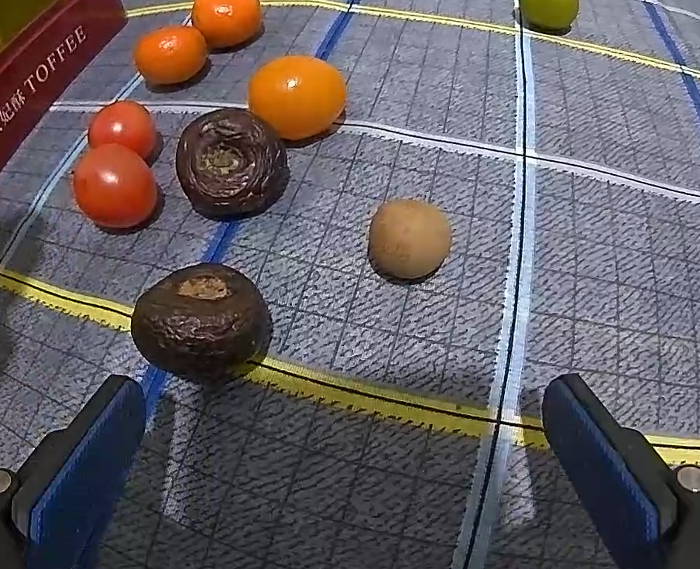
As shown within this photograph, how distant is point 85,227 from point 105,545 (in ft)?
0.413

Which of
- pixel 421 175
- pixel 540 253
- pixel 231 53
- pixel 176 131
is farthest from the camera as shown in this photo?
pixel 231 53

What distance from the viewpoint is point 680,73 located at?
212mm

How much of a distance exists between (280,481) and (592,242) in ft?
0.433

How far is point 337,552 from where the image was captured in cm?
11.3

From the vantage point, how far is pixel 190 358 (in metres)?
0.121

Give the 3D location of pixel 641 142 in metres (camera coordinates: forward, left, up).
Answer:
(0.183, -0.135, 0.062)

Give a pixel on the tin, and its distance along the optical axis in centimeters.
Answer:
(39,79), 21.3 centimeters

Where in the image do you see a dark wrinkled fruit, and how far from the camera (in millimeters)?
(201, 323), 121 millimeters

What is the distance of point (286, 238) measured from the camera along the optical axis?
0.541 ft

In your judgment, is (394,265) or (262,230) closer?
(394,265)

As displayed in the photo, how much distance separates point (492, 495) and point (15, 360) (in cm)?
16.8

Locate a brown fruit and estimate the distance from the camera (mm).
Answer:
(410,239), 139 mm

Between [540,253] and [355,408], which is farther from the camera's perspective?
[540,253]

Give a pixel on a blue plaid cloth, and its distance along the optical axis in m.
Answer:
(619, 218), 0.162 m

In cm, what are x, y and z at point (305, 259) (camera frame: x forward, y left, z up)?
(16.0, 1.5, 0.8)

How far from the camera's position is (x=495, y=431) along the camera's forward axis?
12.7cm

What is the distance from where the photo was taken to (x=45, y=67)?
8.44 inches

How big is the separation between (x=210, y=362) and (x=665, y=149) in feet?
0.688

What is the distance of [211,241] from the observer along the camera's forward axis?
0.549ft

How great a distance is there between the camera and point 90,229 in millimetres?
176
